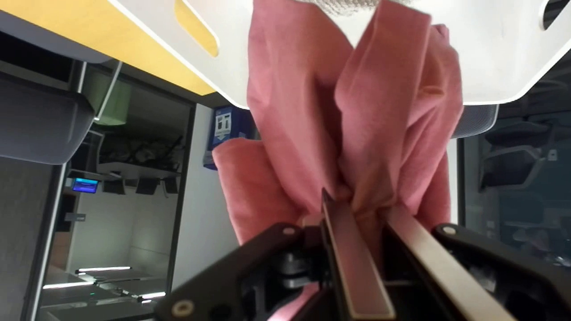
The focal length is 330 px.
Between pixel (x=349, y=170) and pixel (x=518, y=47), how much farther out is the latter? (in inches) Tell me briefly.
10.2 inches more distance.

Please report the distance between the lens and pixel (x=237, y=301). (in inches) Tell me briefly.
Looks like 3.4 inches.

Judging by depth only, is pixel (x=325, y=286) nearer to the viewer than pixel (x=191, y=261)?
Yes

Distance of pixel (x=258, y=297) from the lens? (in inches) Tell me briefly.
4.2 inches.

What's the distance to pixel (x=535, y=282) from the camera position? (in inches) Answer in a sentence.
It's 3.9 inches away.

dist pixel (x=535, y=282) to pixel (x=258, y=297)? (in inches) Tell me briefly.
Somewhere around 3.3 inches.

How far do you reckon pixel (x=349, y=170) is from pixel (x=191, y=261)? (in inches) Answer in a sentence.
That's roughly 145.3 inches.

